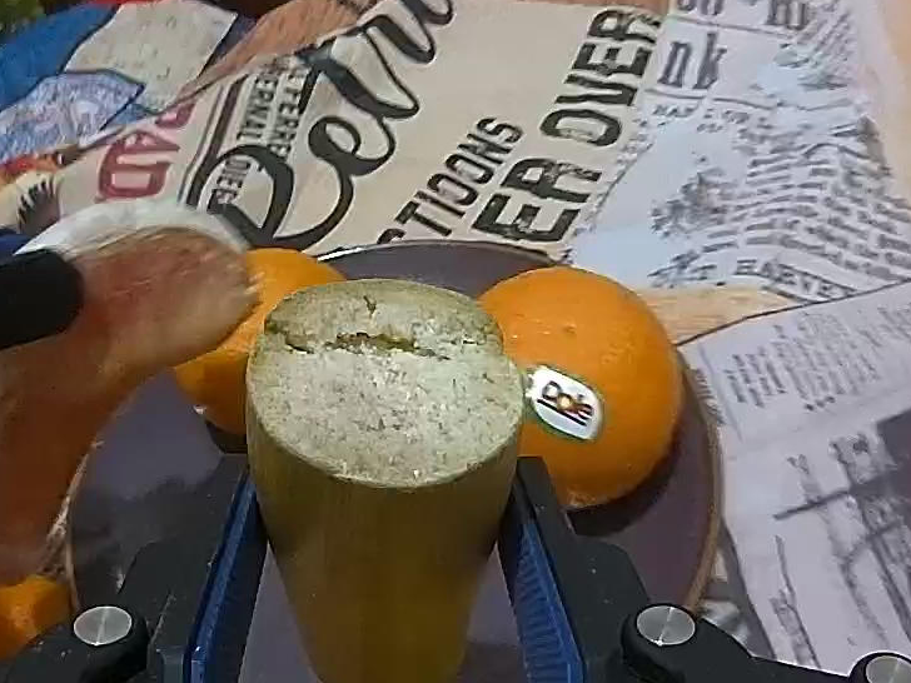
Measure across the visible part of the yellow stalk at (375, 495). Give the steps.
Actual size ≈ 3.4 cm
Opposite edges: (257, 495), (508, 495)
Size in the image = 508 - 257 = 251 px
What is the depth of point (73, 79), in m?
0.919
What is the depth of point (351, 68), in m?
0.425
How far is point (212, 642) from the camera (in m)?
0.079
